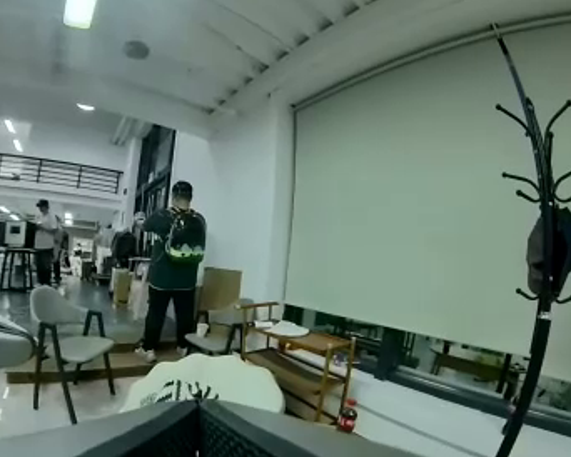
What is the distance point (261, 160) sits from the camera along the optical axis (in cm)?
226.1

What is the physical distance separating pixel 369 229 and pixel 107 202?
5.195 meters

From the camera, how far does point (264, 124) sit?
2282mm

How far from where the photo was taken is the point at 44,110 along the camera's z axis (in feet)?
10.893

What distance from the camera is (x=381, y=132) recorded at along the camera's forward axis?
5.787 ft

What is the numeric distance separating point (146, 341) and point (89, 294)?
2.490 m

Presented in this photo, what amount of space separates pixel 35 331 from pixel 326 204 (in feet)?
8.876

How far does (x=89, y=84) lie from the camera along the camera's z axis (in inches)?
70.04

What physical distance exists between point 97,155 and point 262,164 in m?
4.384

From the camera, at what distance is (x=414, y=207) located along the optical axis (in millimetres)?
1561

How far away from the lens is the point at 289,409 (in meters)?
1.482

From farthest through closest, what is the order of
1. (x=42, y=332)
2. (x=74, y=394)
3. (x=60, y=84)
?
1. (x=60, y=84)
2. (x=74, y=394)
3. (x=42, y=332)

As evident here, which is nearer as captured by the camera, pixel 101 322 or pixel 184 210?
pixel 101 322

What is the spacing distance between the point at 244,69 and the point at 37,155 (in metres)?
4.795

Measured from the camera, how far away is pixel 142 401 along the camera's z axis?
3.172ft

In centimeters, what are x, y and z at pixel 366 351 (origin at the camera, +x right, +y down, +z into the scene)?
(67.9, 92.5, 189.9)

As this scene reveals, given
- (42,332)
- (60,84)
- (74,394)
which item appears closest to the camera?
(42,332)

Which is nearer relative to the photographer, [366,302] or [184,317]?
[366,302]

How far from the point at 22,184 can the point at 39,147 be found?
878 mm

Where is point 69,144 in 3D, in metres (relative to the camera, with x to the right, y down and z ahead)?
(-4.328, -2.020, 3.996)

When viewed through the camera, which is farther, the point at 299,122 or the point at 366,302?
the point at 299,122

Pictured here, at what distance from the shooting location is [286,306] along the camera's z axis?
2.148 m

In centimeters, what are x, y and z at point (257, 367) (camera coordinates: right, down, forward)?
(-12.4, 80.4, 133.4)
